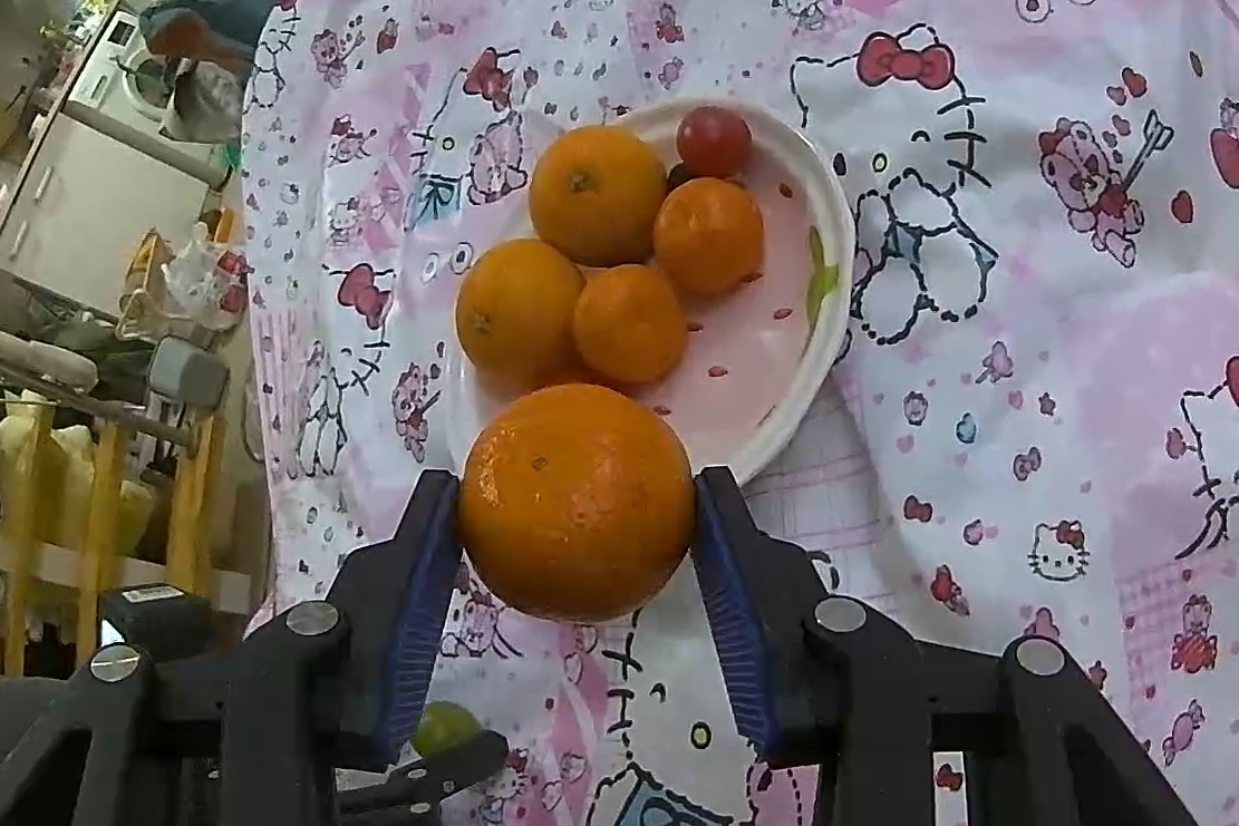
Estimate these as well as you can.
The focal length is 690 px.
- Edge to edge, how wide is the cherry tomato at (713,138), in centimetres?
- 3.0 centimetres
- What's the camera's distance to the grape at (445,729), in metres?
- 0.245 metres
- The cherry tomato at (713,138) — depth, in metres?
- 0.259 metres
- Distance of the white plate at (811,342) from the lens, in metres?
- 0.217 metres
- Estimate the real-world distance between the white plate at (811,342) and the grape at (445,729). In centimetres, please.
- 21.2 centimetres
